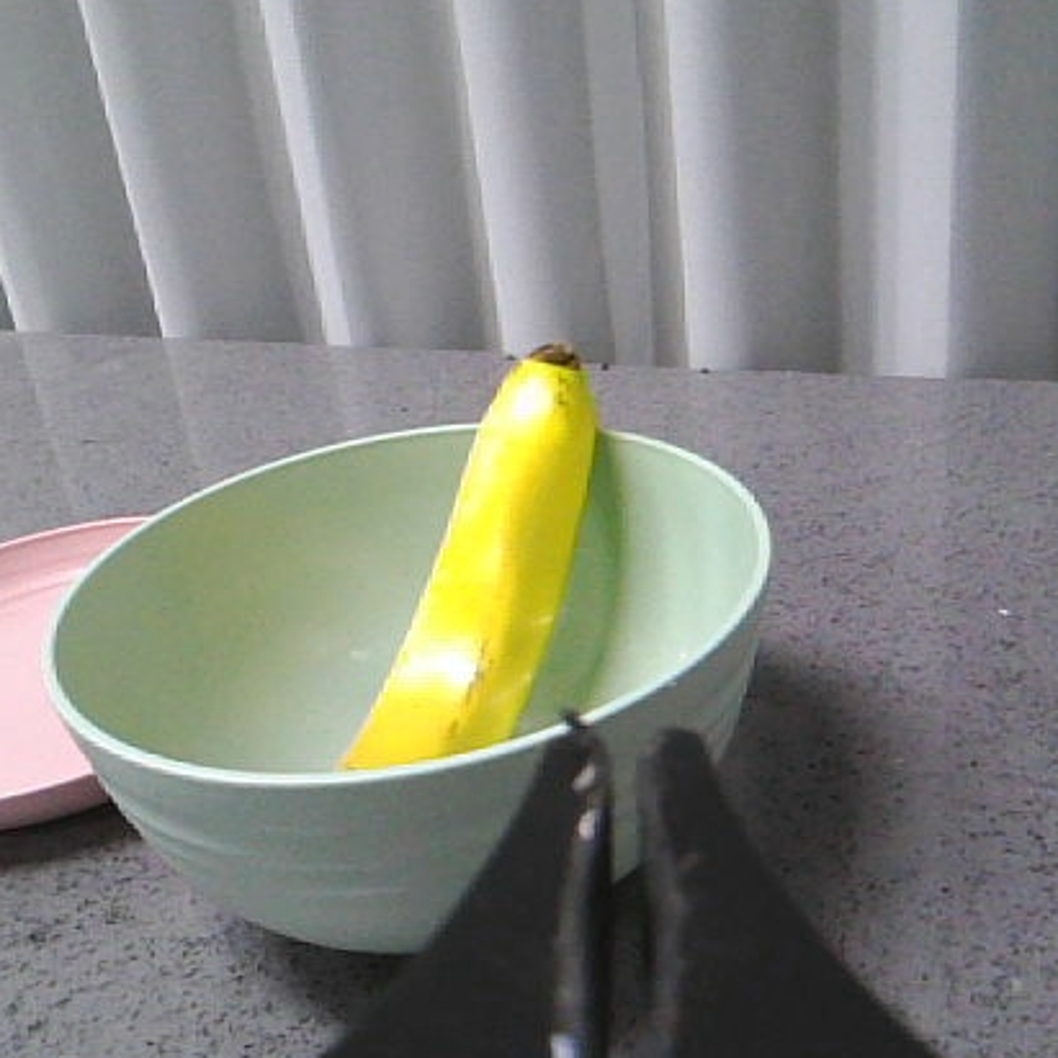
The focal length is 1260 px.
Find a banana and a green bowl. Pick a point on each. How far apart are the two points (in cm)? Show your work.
Banana: pixel (459, 680), depth ≈ 37.4 cm
Green bowl: pixel (220, 649), depth ≈ 40.2 cm
Difference in the image plane ≈ 7.9 cm
Depth difference = 40.2 - 37.4 = 2.8 cm
Distance = √(difference in the image plane² + depth difference²) = √(7.9² + 2.8²) = 8.4 cm
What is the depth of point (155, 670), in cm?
37.7
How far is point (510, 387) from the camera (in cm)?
41.6
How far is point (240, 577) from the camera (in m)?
0.414
